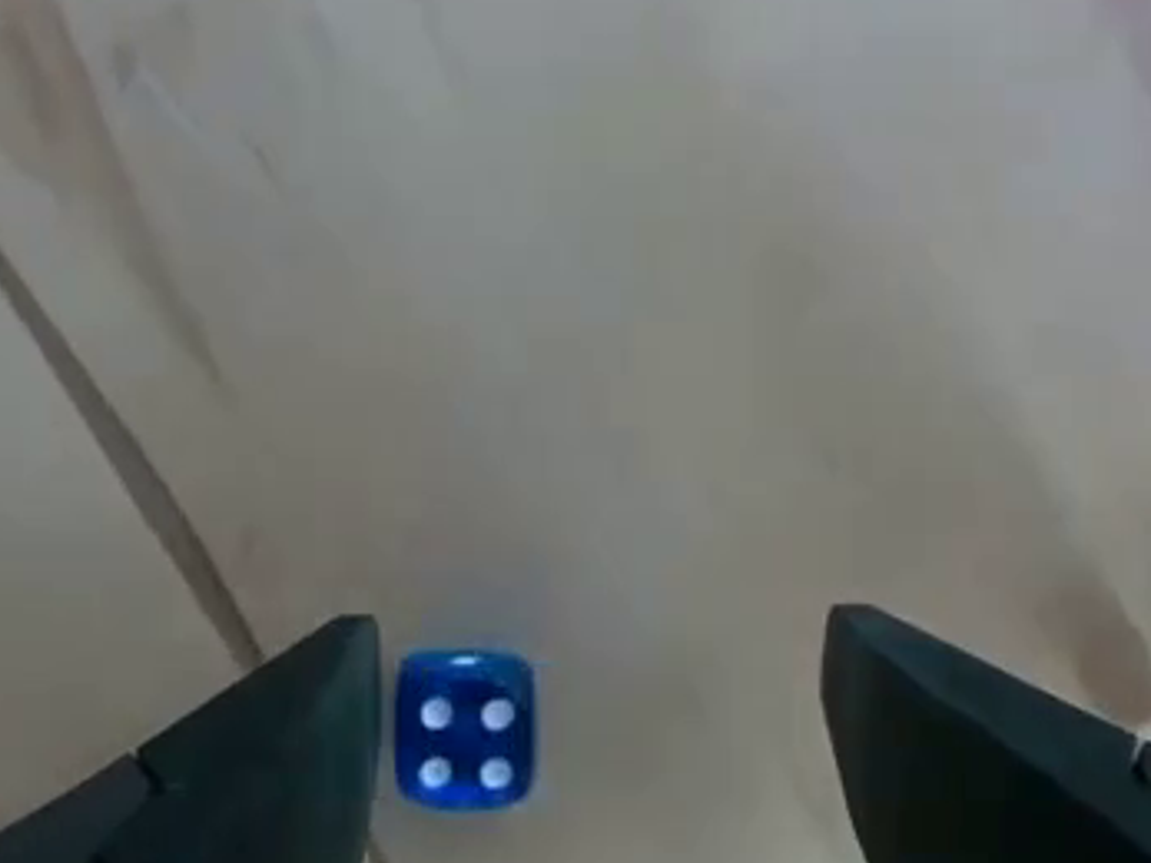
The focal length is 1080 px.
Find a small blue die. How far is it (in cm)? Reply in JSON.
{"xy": [466, 688], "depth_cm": 10.6}
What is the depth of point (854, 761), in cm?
10.0
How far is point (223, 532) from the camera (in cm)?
11.6
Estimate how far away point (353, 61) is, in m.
0.116
